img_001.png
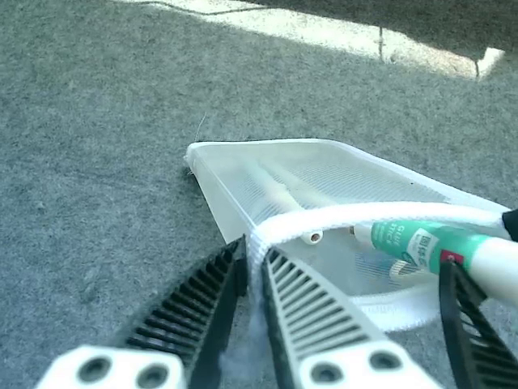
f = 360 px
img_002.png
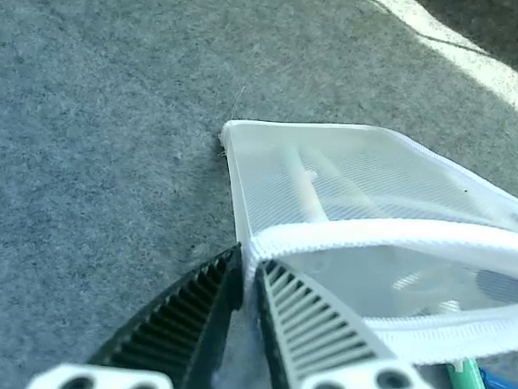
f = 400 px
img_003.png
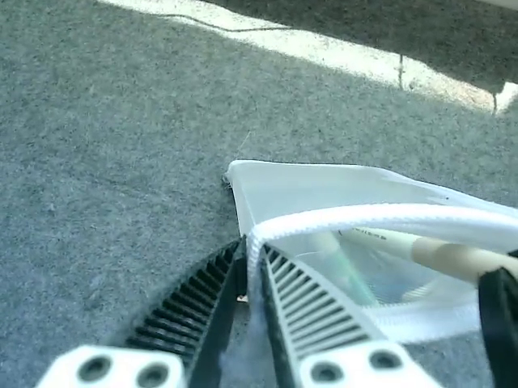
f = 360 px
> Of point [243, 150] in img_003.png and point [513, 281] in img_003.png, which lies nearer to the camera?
It looks like point [513, 281] in img_003.png is nearer.
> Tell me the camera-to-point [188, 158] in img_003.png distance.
Close to 330 mm.
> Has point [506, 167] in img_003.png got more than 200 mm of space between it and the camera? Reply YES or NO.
YES
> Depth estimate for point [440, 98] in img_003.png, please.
It's roughly 370 mm from the lens.
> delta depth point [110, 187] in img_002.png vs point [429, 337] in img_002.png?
Close to 169 mm.
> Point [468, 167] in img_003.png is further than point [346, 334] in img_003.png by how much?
Point [468, 167] in img_003.png sits 261 mm further back.
